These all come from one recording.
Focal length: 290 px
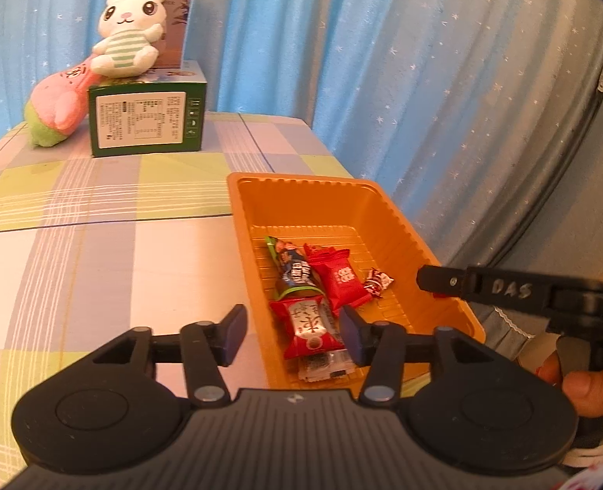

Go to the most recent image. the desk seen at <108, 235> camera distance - 11.5 inches
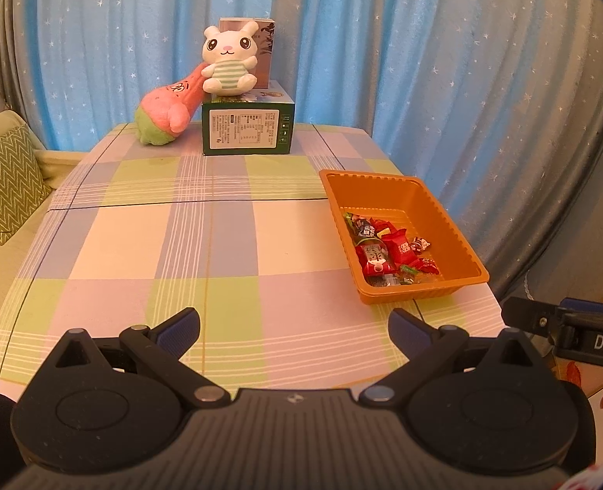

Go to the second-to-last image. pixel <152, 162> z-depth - 16.4 inches
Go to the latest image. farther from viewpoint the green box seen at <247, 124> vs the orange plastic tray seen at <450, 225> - the green box
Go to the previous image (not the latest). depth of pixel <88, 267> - 10.0 inches
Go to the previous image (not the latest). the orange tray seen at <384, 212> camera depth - 14.8 inches
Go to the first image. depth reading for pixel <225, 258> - 12.7 inches
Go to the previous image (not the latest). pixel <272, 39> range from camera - 25.3 inches
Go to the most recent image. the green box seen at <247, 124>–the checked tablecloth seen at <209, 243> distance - 12.1 inches
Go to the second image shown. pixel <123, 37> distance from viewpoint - 26.8 inches
